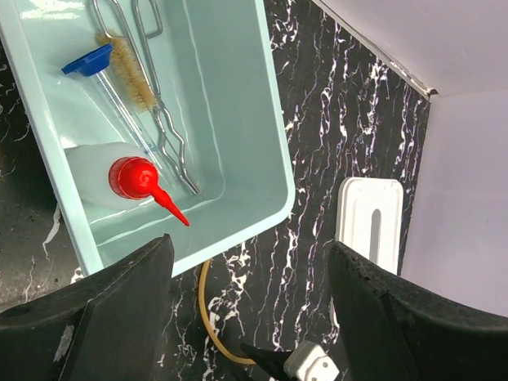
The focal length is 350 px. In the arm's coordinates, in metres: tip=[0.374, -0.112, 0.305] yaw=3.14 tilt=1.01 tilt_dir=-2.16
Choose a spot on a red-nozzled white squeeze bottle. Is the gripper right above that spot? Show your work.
Red-nozzled white squeeze bottle: pixel (132, 177)
Spot straight below the gripper: (99, 204)
Gap right in the image ≈ 0.009 m
Gap up in the image ≈ 0.023 m
Image right, in the arm's axes = (cos(yaw), sin(yaw)) = (cos(3.14), sin(3.14)) = (-1.000, 0.002)
Image up, in the arm's axes = (-sin(yaw), cos(yaw)) = (-0.002, -1.000)
Move = gap right * image right + gap up * image up = 0.009 * (-1.000, 0.002) + 0.023 * (-0.002, -1.000) = (-0.009, -0.023) m
New position = tip + move = (0.374, -0.112) + (-0.009, -0.023) = (0.365, -0.135) m
Distance to move = sqrt((-0.009)^2 + (-0.023)^2) = 0.025 m
Lined up (within 0.02 m)? 0.025 >= 0.02, so no
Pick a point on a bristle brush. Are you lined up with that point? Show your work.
Bristle brush: pixel (130, 70)
Spot straight below the gripper: (99, 204)
Gap right in the image ≈ 0.059 m
Gap up in the image ≈ 0.132 m
Image right, in the arm's axes = (cos(yaw), sin(yaw)) = (cos(3.14), sin(3.14)) = (-1.000, 0.002)
Image up, in the arm's axes = (-sin(yaw), cos(yaw)) = (-0.002, -1.000)
Move = gap right * image right + gap up * image up = 0.059 * (-1.000, 0.002) + 0.132 * (-0.002, -1.000) = (-0.059, -0.132) m
New position = tip + move = (0.374, -0.112) + (-0.059, -0.132) = (0.315, -0.244) m
Distance to move = sqrt((-0.059)^2 + (-0.132)^2) = 0.145 m
Lined up (within 0.02 m)? 0.145 >= 0.02, so no
